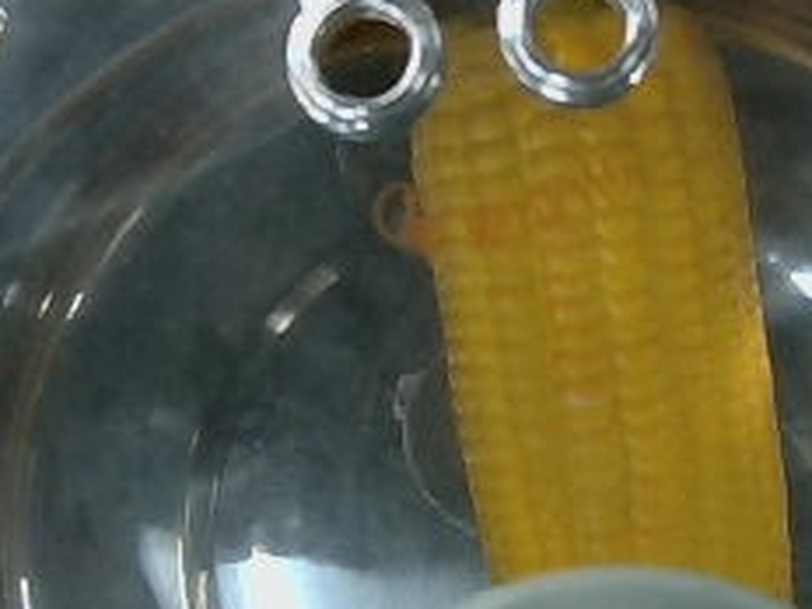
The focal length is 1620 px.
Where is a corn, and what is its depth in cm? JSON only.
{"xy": [586, 232], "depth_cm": 22.7}
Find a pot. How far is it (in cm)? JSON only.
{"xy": [36, 456], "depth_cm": 23.7}
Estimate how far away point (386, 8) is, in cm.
20.9
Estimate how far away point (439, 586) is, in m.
0.29
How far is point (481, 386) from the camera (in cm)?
23.8
